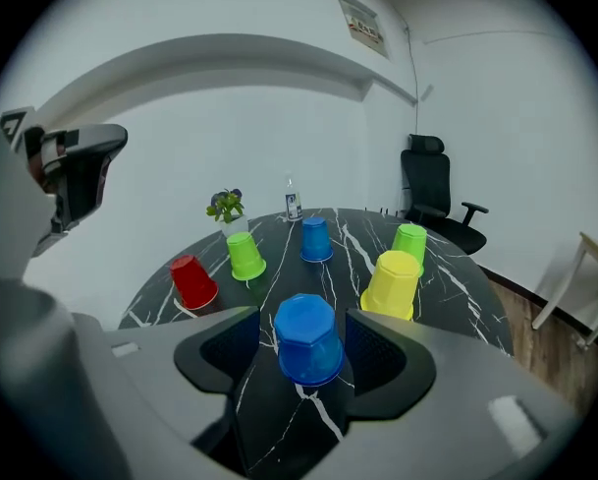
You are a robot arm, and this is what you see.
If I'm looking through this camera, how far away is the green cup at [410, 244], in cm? The camera is 19.8 cm from the green cup at [410, 244].
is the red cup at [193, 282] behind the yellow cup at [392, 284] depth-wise yes
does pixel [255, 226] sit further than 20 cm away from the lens yes
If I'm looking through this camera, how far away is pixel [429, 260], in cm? Looks like 23.8 cm.
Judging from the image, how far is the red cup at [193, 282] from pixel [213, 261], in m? Estimated: 0.147 m.
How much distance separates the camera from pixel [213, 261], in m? Roughly 0.346 m from the viewpoint.
